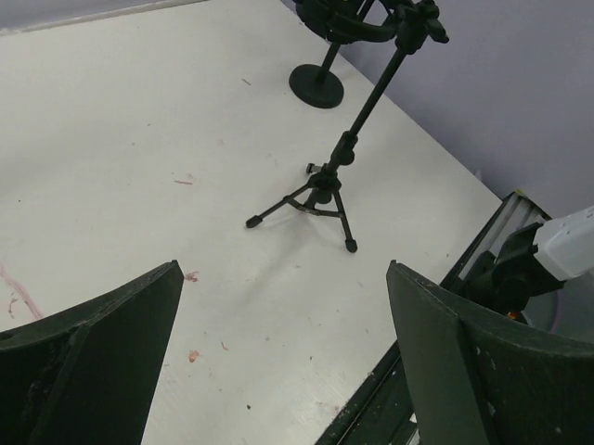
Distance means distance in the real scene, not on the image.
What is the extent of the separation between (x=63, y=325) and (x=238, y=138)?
0.521 meters

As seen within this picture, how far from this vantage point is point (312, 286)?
48.7 centimetres

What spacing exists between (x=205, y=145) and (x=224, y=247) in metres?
0.174

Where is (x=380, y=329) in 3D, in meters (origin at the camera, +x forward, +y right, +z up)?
(0.487, 0.109, -0.138)

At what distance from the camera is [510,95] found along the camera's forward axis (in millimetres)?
655

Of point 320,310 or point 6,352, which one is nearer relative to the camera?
point 6,352

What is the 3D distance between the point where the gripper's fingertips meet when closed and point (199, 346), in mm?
299

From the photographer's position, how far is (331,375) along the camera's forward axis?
0.435 meters

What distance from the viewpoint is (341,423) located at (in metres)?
0.412

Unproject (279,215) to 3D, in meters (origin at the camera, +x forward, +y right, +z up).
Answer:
(0.528, -0.028, 0.017)

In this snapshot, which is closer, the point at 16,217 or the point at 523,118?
the point at 16,217

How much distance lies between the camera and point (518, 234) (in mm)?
488

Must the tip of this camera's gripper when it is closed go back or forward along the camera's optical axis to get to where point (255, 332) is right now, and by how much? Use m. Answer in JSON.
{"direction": "forward", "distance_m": 0.283}

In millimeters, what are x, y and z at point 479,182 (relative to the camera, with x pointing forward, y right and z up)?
(722, 359, 90)

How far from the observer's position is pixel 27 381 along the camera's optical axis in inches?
2.61

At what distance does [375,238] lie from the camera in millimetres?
564

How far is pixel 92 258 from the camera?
41.4 centimetres

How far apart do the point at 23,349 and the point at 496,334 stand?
0.303 feet

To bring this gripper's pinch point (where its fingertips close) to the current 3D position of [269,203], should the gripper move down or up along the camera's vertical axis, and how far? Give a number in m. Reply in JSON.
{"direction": "up", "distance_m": 0.053}

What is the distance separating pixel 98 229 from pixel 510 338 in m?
0.459

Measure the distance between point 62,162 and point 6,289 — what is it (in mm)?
173

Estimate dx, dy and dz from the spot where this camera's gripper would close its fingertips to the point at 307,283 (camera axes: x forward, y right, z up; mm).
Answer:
(337, 17, -56)

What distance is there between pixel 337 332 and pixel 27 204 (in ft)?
1.326

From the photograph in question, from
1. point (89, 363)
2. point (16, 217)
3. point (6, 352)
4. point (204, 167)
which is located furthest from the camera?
point (204, 167)

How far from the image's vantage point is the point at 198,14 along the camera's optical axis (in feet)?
2.323

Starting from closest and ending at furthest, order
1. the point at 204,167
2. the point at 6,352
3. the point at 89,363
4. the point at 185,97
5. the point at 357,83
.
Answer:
the point at 6,352
the point at 89,363
the point at 204,167
the point at 185,97
the point at 357,83
